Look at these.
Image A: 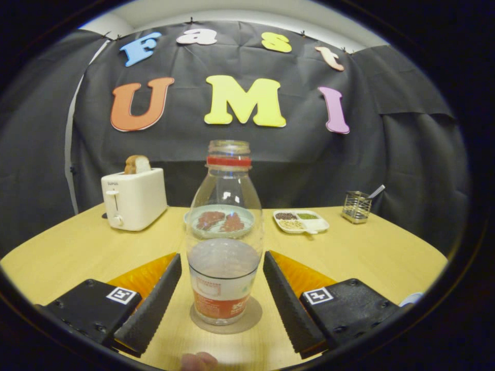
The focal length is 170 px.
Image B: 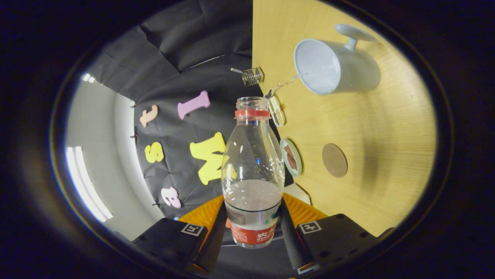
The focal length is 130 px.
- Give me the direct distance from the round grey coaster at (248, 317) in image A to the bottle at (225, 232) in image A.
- Estimated: 18.9 centimetres.
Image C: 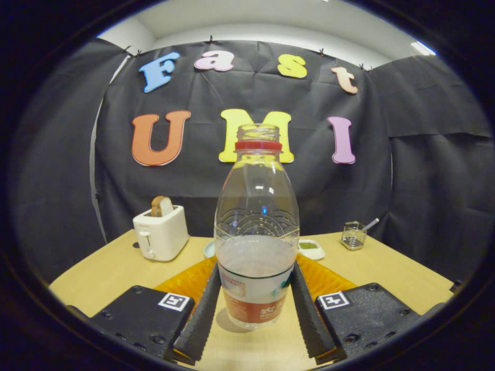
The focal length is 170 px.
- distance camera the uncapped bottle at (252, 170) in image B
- Approximately 9.8 centimetres.
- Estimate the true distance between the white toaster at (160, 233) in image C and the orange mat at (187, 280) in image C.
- Approximately 40.8 centimetres.
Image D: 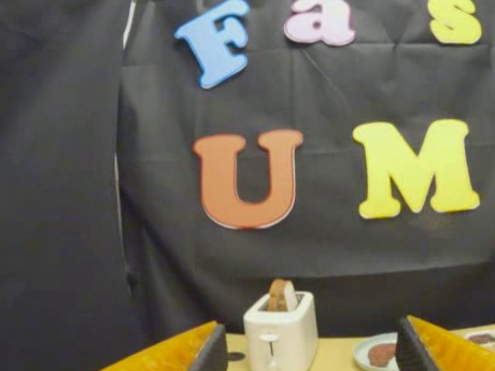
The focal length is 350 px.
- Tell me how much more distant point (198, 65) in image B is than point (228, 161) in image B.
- Something like 76.5 centimetres.
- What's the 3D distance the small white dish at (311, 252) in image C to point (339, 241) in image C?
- 19.0 centimetres
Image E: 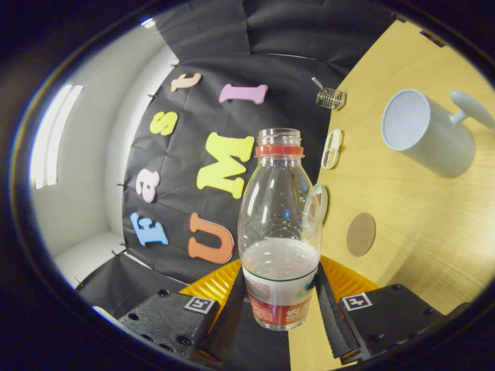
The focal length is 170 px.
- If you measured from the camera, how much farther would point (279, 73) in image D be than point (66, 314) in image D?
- Around 24.3 centimetres, I think.
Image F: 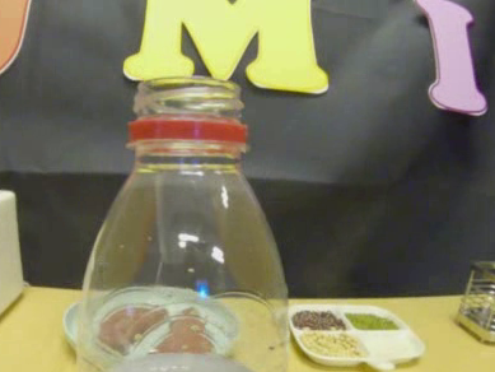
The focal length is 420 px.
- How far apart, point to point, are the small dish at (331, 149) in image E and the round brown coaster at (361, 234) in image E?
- Around 44.5 centimetres, point to point.
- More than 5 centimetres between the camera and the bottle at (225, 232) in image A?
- yes
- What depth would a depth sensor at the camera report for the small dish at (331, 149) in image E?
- Looks like 62.2 centimetres.
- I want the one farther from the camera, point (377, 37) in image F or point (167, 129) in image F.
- The more distant is point (377, 37) in image F.
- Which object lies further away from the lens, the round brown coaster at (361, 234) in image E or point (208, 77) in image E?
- The farther one is point (208, 77) in image E.
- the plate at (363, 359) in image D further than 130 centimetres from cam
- no
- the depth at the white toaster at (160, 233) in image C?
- 43.0 centimetres from the camera.
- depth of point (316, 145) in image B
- Depth: 40.6 centimetres.
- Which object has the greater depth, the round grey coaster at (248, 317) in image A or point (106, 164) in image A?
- My answer is point (106, 164) in image A.
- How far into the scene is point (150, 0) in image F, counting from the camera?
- 63.5 centimetres from the camera.
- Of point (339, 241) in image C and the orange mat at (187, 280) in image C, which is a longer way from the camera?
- point (339, 241) in image C
